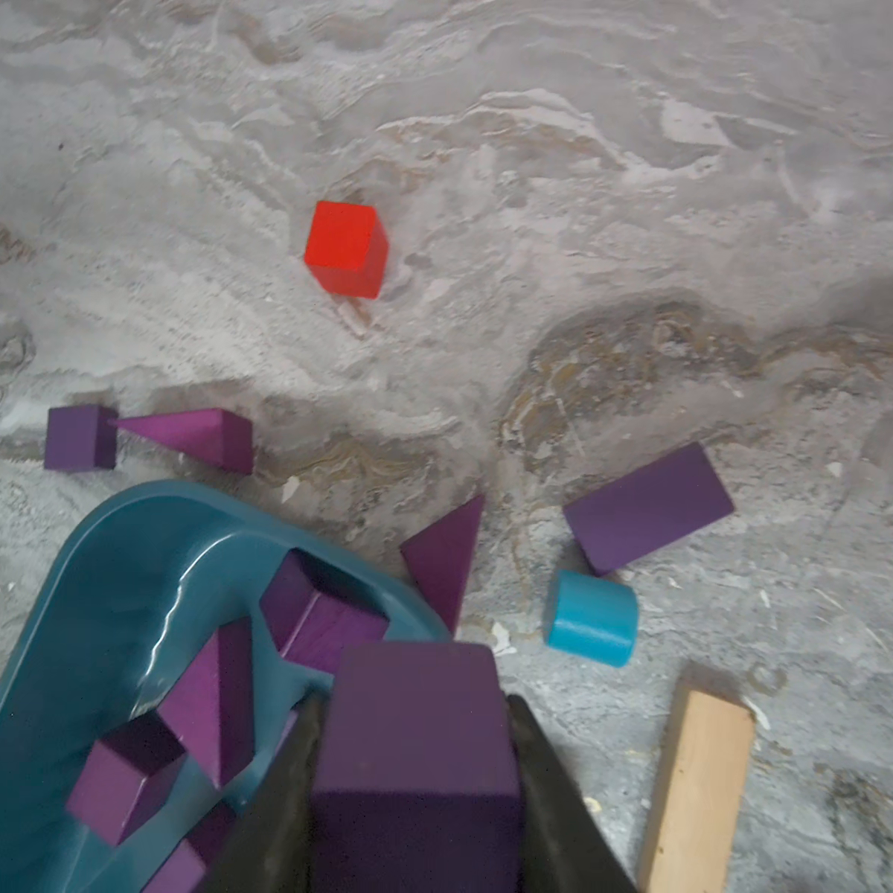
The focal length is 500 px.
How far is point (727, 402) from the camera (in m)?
0.219
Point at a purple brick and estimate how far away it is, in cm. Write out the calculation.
Position in the image: (638, 513)
Edge pixels: (578, 542), (717, 475)
Apparent span = √((717 − 578)² + (542 − 475)²) = 154 px
Actual span ≈ 6.1 cm
Depth = focal length × actual span ÷ apparent span = 500 × 6.1 ÷ 154 = 19.8 cm
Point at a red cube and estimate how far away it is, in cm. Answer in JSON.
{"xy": [346, 252], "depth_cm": 22.9}
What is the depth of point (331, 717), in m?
0.081
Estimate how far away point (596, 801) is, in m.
0.204
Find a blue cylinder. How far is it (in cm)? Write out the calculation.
Position in the image: (594, 606)
Edge pixels: (549, 608), (636, 628)
Apparent span = √((636 − 549)² + (628 − 608)²) = 89 px
Actual span ≈ 3.2 cm
Depth = focal length × actual span ÷ apparent span = 500 × 3.2 ÷ 89 = 18.0 cm
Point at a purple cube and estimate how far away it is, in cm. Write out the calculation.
Position in the image: (415, 795)
Edge pixels: (317, 767), (516, 767)
Apparent span = 516 − 317 = 199 px
Actual span ≈ 2.9 cm
Depth = focal length × actual span ÷ apparent span = 500 × 2.9 ÷ 199 = 7.3 cm
